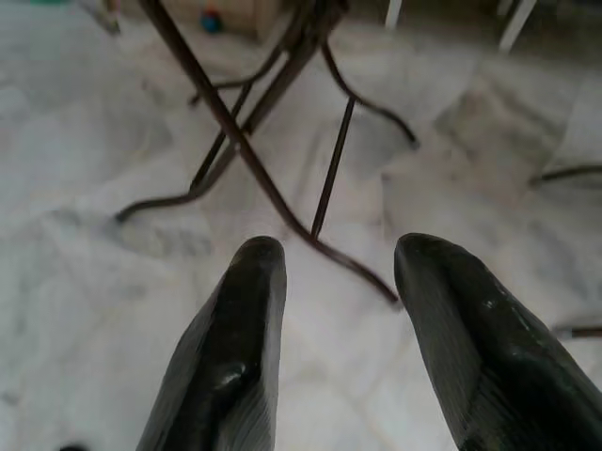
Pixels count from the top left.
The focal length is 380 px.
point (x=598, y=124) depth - 109.2 centimeters.
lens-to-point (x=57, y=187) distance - 90.6 centimeters.
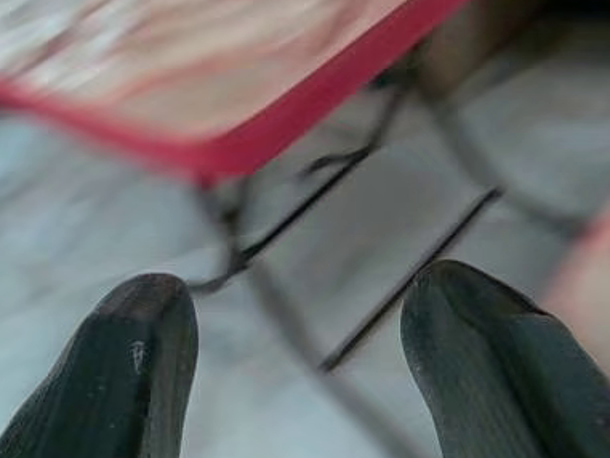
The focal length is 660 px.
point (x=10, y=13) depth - 30.8 centimeters.
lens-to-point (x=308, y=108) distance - 21.9 centimeters.
